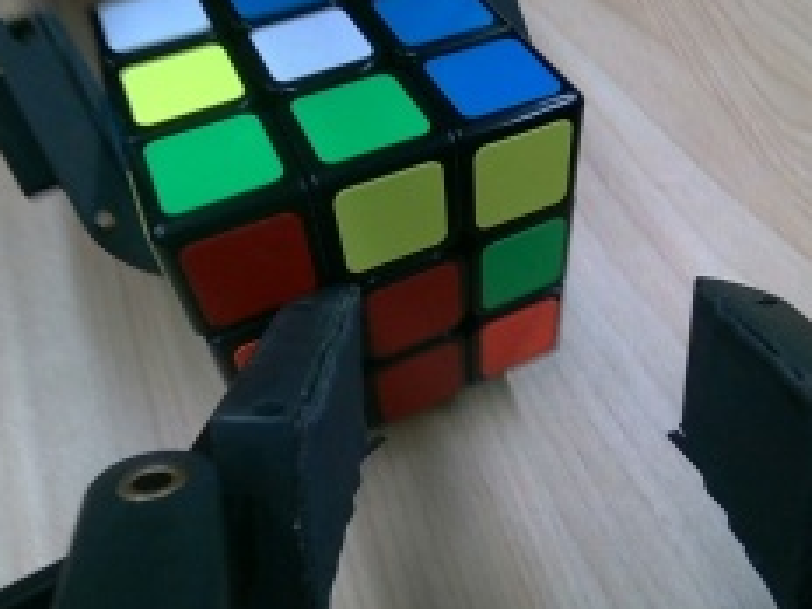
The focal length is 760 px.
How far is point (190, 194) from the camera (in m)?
0.076
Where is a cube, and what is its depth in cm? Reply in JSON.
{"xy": [334, 127], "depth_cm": 8.2}
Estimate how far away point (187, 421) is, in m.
0.139
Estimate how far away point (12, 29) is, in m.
0.099
